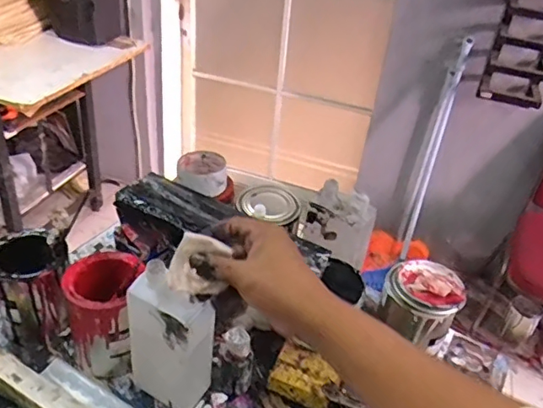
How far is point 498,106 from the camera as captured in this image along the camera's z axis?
183.0 cm

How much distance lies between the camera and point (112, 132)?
2361 millimetres

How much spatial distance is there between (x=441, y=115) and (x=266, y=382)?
1475 mm

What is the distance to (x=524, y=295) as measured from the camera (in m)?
1.935

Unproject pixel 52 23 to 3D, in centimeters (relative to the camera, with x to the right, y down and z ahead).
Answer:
(-86.1, -71.2, 207.9)

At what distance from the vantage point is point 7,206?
183.1 cm

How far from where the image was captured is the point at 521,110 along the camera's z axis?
5.877ft

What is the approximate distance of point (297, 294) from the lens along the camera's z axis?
44.5 centimetres

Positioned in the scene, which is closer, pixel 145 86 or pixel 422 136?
pixel 422 136

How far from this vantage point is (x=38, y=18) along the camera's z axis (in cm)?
205.1

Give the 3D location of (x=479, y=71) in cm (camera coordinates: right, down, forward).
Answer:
(71.2, -45.5, 180.9)

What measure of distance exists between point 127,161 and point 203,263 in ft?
6.872

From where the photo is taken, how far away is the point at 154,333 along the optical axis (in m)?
0.651

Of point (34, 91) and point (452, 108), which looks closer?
point (34, 91)

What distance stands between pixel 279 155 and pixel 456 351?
5.468ft

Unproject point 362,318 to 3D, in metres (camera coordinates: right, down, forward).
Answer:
(0.074, 0.093, 0.429)

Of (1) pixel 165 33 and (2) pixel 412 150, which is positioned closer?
(2) pixel 412 150

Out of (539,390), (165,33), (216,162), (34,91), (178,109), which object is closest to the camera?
(216,162)

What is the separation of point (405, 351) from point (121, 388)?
486mm

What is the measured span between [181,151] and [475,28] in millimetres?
1472

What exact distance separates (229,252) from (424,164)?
5.703ft

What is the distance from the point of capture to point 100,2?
6.502ft

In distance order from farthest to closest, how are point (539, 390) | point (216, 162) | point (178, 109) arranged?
point (178, 109) → point (539, 390) → point (216, 162)
